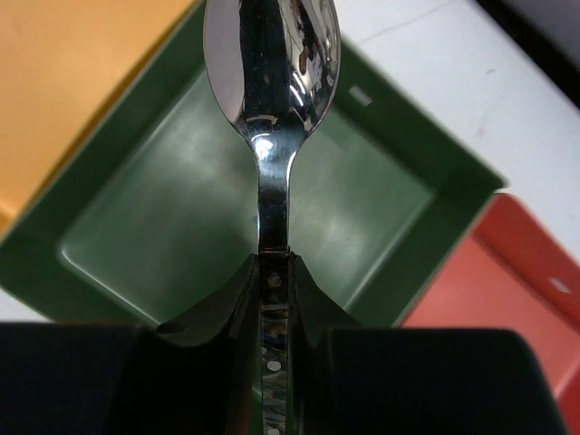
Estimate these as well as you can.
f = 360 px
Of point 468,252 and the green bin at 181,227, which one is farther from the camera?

point 468,252

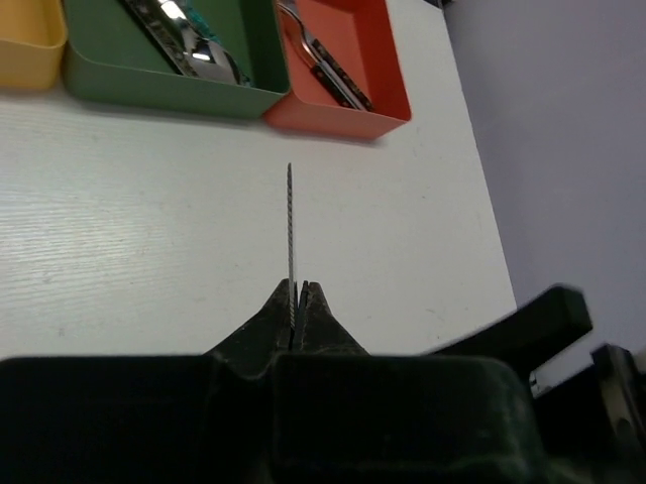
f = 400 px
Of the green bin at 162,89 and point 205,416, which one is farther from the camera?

the green bin at 162,89

